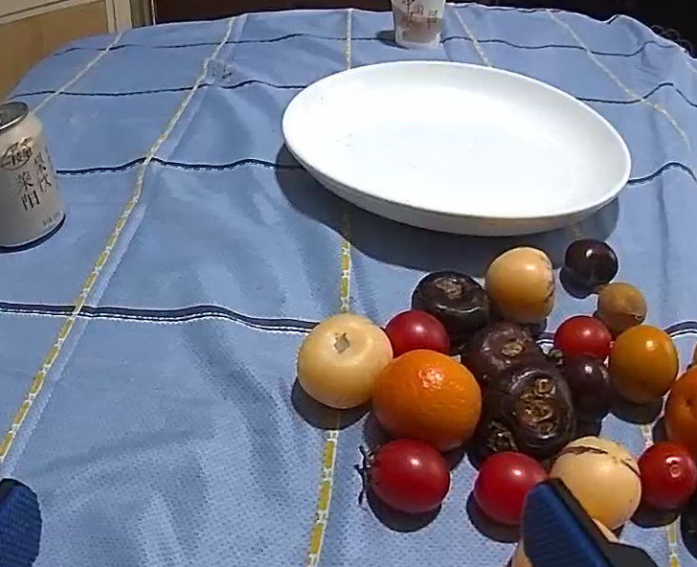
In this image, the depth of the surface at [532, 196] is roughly 39.8 cm.
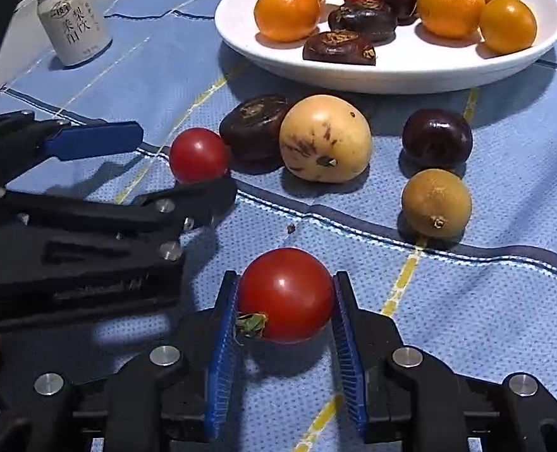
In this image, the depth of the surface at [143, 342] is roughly 15.2 cm.
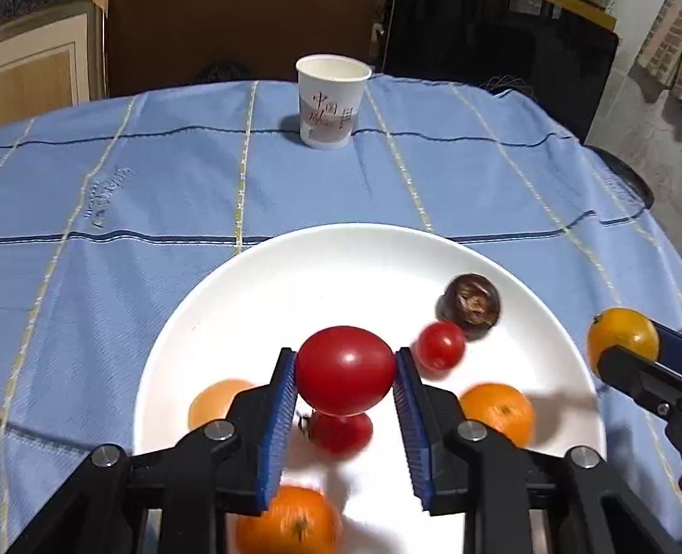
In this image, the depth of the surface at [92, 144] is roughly 34.0 cm.
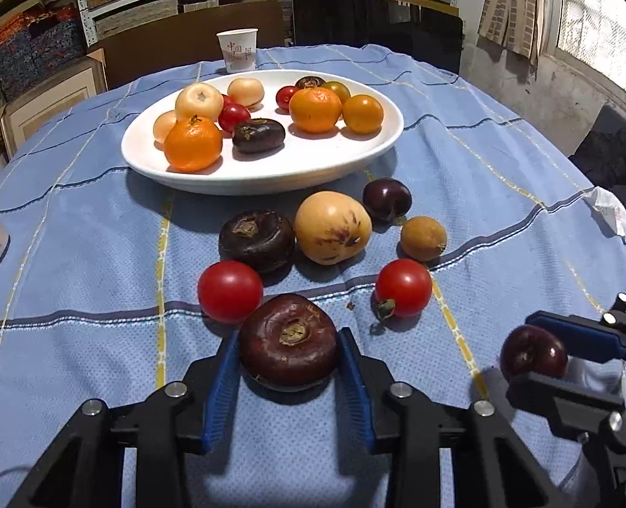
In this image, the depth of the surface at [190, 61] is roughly 97.6 cm.
